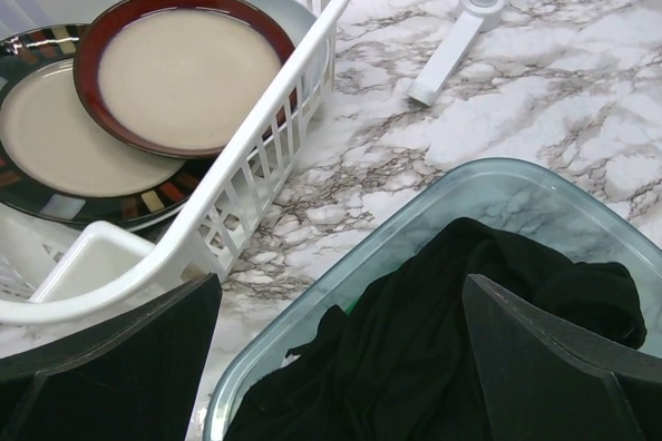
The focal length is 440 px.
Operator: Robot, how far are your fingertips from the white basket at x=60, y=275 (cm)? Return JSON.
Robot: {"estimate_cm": 25.9}
